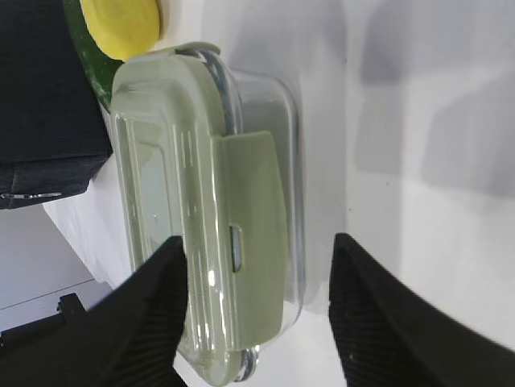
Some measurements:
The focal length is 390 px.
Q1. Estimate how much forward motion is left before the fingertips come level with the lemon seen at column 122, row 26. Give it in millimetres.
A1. Around 167 millimetres to go.

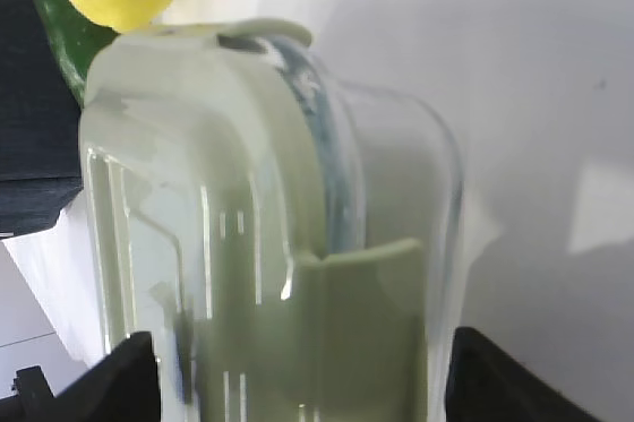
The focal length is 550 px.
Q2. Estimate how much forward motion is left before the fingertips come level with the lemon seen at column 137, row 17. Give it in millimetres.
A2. Around 120 millimetres to go.

